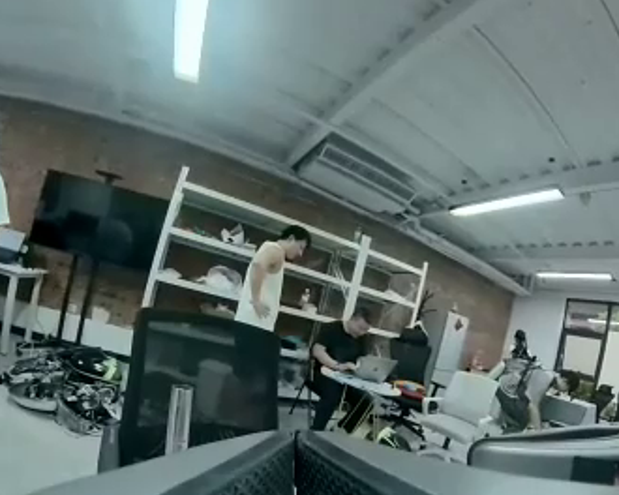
Question: Could you figure out which of the spot at pixel 370,368 and the spot at pixel 145,229 is farther away?
Answer: spot at pixel 145,229

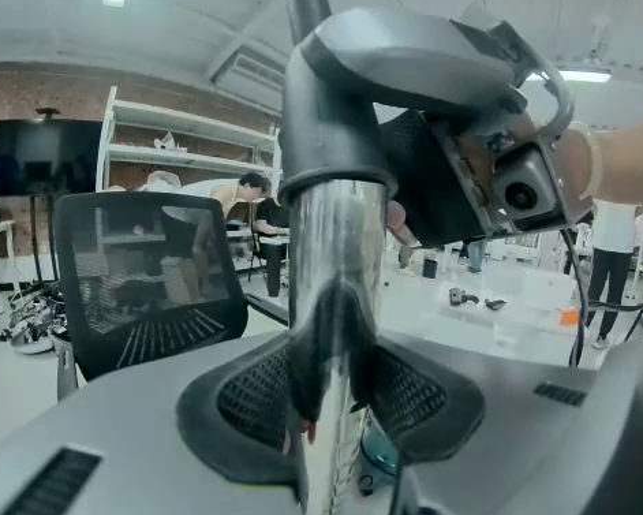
Question: Could you figure out which of the spot at pixel 245,55 and the spot at pixel 232,272 is farther away?
Answer: spot at pixel 245,55

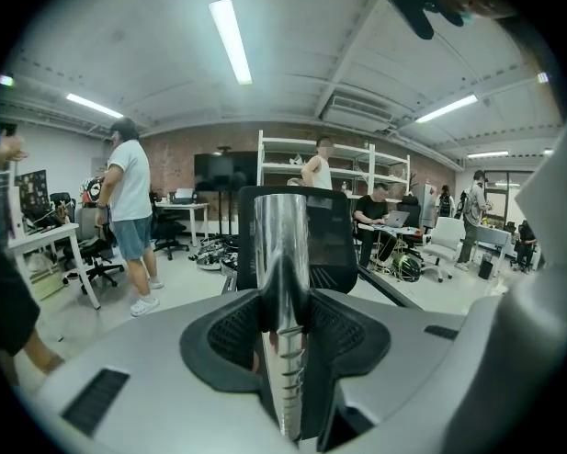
Question: Could you figure out which of the spot at pixel 322,149 and the spot at pixel 261,110 is farther away?
Answer: spot at pixel 261,110

